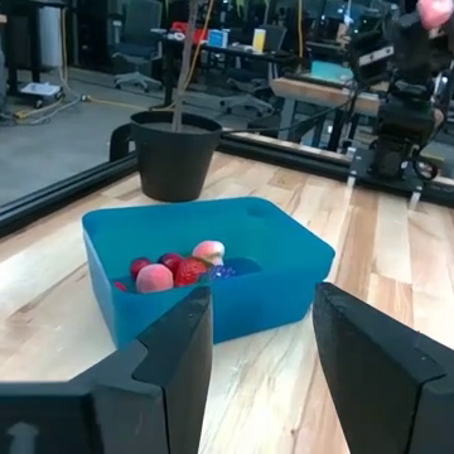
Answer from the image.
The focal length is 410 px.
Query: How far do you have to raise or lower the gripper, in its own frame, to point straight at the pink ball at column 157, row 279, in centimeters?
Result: down: 9.8 cm
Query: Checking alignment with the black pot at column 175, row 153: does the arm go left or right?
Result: left
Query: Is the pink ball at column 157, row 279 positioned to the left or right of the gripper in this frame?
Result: left
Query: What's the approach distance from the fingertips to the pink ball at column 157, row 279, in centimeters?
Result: about 20.9 cm
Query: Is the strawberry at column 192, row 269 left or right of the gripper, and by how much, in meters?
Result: left: 0.038 m
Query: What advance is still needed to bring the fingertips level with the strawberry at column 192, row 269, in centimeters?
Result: about 22.7 cm
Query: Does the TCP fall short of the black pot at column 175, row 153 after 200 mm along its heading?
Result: yep
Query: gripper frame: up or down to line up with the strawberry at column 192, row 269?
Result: down
